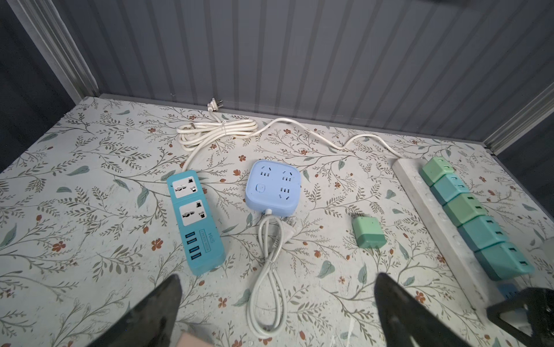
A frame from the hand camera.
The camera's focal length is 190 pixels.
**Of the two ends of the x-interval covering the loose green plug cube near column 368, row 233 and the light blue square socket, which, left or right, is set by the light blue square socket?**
left

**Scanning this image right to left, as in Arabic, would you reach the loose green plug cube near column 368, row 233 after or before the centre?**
before

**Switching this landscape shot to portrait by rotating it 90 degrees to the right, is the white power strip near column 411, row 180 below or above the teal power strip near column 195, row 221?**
below

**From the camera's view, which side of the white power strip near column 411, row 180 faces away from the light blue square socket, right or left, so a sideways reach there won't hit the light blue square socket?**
right

